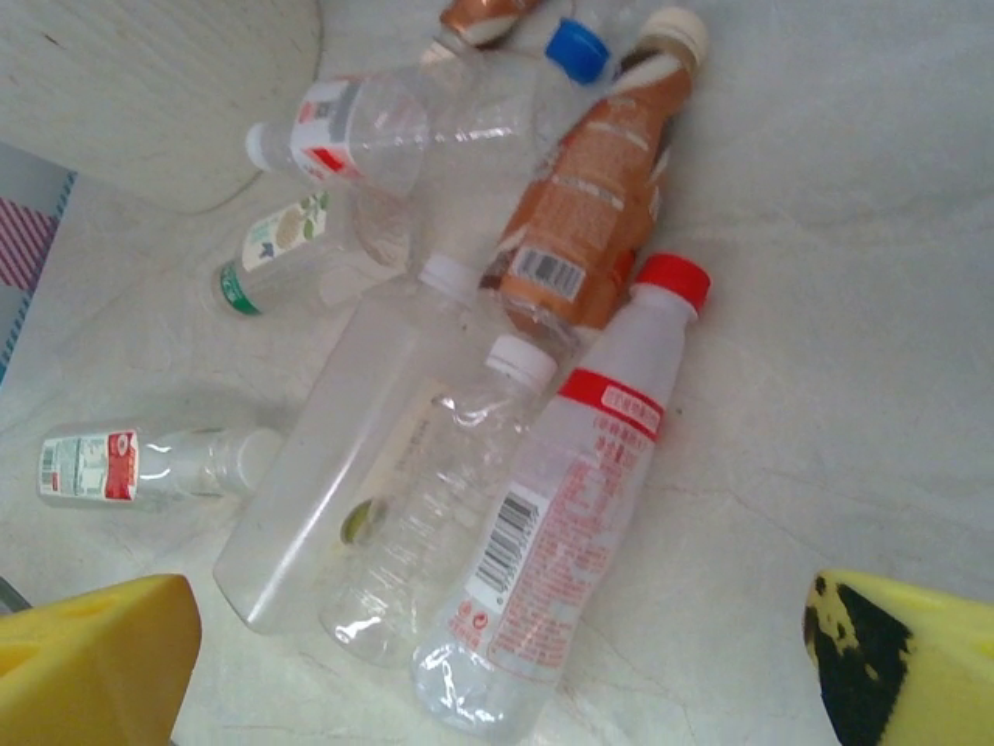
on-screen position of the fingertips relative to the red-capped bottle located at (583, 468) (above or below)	below
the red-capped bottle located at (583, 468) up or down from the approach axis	down
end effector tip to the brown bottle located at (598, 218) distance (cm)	18.9
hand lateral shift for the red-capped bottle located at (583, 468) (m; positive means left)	-0.033
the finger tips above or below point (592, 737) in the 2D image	above
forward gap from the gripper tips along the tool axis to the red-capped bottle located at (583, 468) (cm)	12.2
